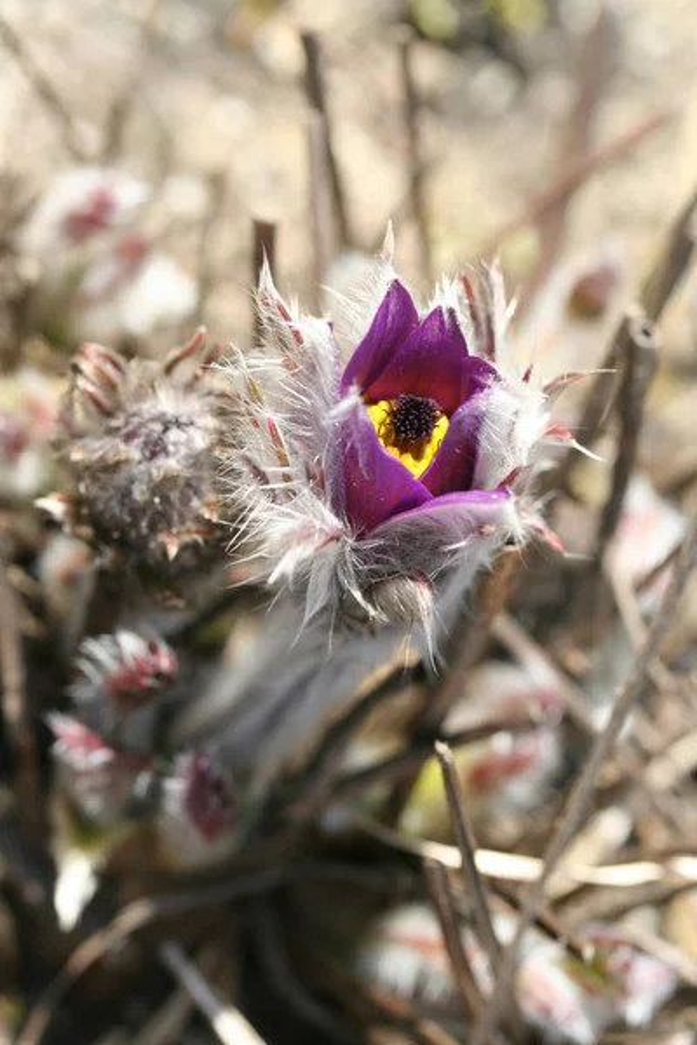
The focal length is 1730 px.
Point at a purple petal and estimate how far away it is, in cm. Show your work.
Pixel: (373, 476)
Endpoints: (351, 411), (389, 516)
Size in pixels = √((389 - 351)² + (516 - 411)²) = 112 px
Actual size ≈ 1.5 cm
Distance = focal length · actual size / size in pixels = 1730 · 1.5 / 112 = 23.2 cm
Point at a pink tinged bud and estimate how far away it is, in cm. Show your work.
Pixel: (197, 812)
Endpoints: (197, 751), (197, 866)
Size in pixels = 866 - 751 = 115 px
Actual size ≈ 1.9 cm
Distance = focal length · actual size / size in pixels = 1730 · 1.9 / 115 = 28.6 cm
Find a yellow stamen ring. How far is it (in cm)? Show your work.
Pixel: (406, 446)
Endpoints: (368, 408), (434, 455)
Size in pixels = √((434 - 368)² + (455 - 408)²) = 81 px
Actual size ≈ 1.1 cm
Distance = focal length · actual size / size in pixels = 1730 · 1.1 / 81 = 23.5 cm
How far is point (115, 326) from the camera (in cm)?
33.4
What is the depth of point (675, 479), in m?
0.382
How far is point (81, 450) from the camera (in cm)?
24.8
